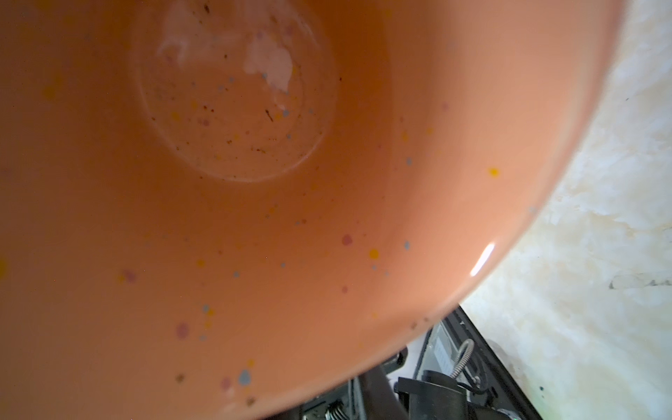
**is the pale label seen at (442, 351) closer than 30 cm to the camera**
nope

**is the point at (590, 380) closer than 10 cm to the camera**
nope

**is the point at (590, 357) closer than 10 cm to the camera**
nope

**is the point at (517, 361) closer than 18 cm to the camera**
nope

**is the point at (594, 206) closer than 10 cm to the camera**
nope

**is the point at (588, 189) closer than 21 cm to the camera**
nope

